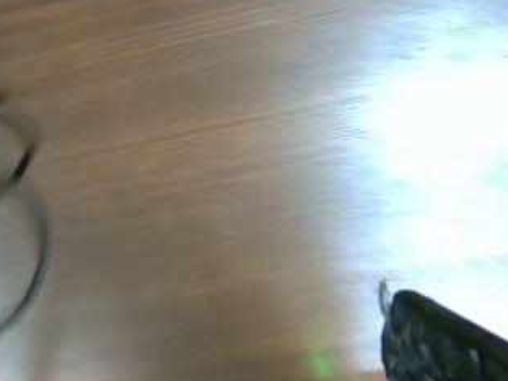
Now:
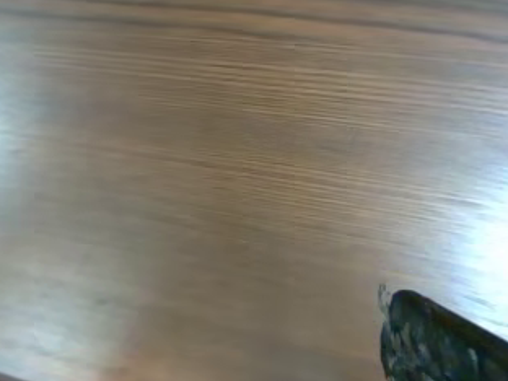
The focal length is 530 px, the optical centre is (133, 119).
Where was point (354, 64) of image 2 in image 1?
[62, 39]
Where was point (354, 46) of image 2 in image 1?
[54, 23]
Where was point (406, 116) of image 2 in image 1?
[128, 69]
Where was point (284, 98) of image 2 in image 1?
[21, 90]
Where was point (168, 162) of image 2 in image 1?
out of view
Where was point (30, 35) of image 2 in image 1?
out of view
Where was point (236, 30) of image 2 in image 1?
out of view
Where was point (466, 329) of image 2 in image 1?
on the gripper
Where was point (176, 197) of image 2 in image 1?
out of view
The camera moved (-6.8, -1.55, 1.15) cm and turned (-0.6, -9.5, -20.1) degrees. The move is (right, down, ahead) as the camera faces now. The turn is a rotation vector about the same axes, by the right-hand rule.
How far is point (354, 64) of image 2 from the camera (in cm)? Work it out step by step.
In image 1: (62, 39)
Lens distortion: small
With the camera's turn undone = (62, 39) rotated by (0.6, 9.5, 20.1) degrees = (181, 29)
Parallax in x = 181 - 354 = -173 px
Pixels from centre = 181 - 133 = 48 px
Depth = (focal length * move right - pixels from centre * move ahead) / parallax = (530 * (-6.8) - 48 * 1.15) / (-173) = (-3604 - 55.2) / (-173) = -3659.2 / (-173) = 21.2 cm
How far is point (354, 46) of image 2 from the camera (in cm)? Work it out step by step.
In image 1: (54, 23)
Lens distortion: small
With the camera's turn undone = (54, 23) rotated by (0.6, 9.5, 20.1) degrees = (179, 12)
Parallax in x = 179 - 354 = -175 px
Pixels from centre = 179 - 133 = 46 px
Depth = (focal length * move right - pixels from centre * move ahead) / parallax = (530 * (-6.8) - 46 * 1.15) / (-175) = (-3604 - 52.9) / (-175) = -3656.9 / (-175) = 20.9 cm
